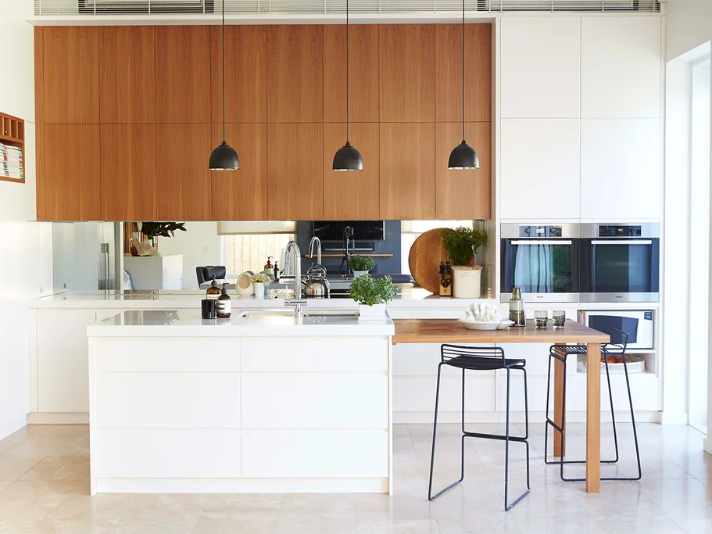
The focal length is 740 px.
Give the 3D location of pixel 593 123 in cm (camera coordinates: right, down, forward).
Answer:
(178, -107, 558)

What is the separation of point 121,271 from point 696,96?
4748mm

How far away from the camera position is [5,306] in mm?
5134

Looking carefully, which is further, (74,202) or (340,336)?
(74,202)

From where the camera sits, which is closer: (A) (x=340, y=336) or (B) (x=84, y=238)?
(A) (x=340, y=336)

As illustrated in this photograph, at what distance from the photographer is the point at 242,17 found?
18.2 ft

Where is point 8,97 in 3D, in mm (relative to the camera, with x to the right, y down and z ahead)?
(-2482, -1213, 5235)

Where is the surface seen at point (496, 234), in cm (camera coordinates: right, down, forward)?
(107, -25, 564)

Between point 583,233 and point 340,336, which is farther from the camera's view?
point 583,233

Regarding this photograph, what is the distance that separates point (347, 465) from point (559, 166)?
2.88m

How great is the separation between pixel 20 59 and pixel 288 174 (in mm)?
2151

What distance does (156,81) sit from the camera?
18.8 feet

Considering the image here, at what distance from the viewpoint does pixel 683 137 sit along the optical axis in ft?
18.3

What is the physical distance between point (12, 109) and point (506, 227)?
3.73 m

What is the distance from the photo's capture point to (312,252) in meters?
6.15

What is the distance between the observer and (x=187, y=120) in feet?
18.9

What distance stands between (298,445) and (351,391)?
16.3 inches

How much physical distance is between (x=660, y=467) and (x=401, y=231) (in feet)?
8.77

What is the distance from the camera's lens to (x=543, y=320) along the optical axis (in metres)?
4.28

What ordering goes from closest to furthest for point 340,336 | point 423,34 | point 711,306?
point 340,336 → point 711,306 → point 423,34

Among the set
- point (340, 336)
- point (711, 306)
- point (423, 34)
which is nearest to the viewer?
point (340, 336)

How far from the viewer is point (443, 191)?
5.78 m

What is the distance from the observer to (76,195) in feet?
18.8
